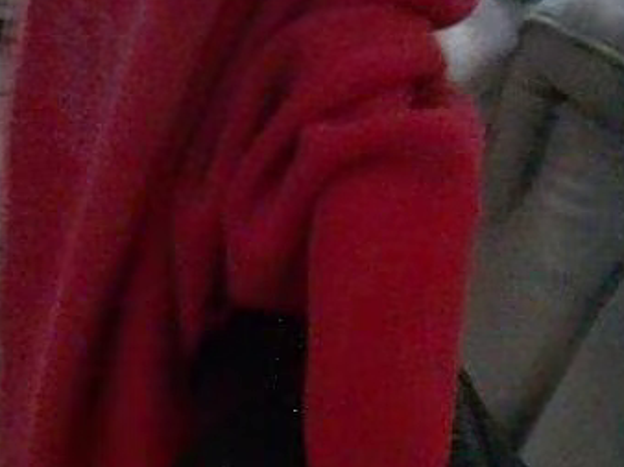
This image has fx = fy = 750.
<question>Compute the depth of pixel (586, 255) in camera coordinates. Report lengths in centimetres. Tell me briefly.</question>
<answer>Pixel (586, 255) has a depth from the camera of 47.5cm.</answer>
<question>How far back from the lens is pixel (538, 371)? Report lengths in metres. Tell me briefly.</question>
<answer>In this image, the depth of pixel (538, 371) is roughly 0.508m.</answer>
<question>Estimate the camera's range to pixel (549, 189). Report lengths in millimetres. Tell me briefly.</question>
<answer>Pixel (549, 189) sits 524mm from the camera.</answer>
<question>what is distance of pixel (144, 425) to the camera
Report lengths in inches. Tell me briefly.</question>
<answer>Measured from the camera, pixel (144, 425) is 3.4in away.</answer>
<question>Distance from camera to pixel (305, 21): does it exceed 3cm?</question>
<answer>yes</answer>
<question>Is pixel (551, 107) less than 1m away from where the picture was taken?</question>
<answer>yes</answer>
